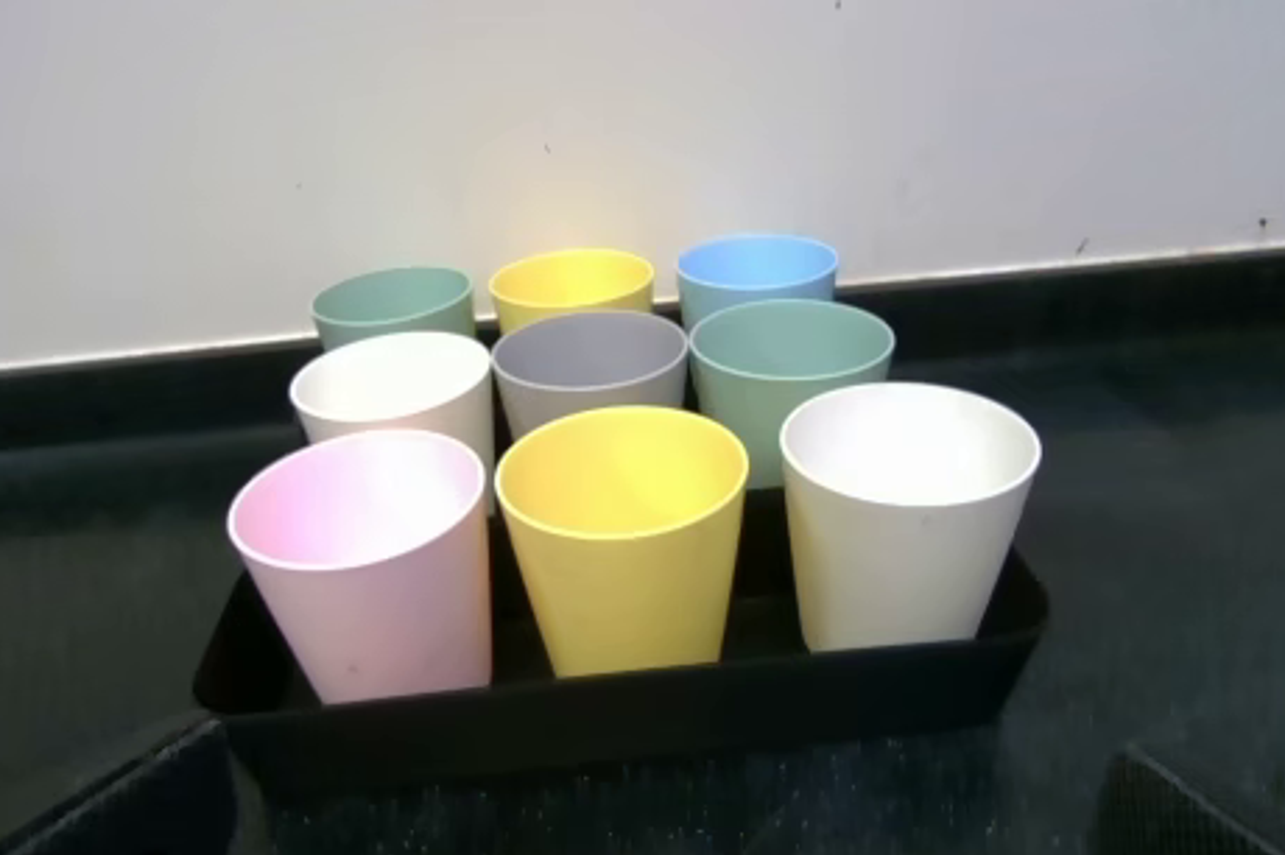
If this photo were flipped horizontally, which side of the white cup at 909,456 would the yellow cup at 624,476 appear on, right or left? right
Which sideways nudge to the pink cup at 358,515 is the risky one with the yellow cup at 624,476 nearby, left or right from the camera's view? right
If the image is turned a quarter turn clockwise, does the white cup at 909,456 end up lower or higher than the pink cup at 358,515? lower
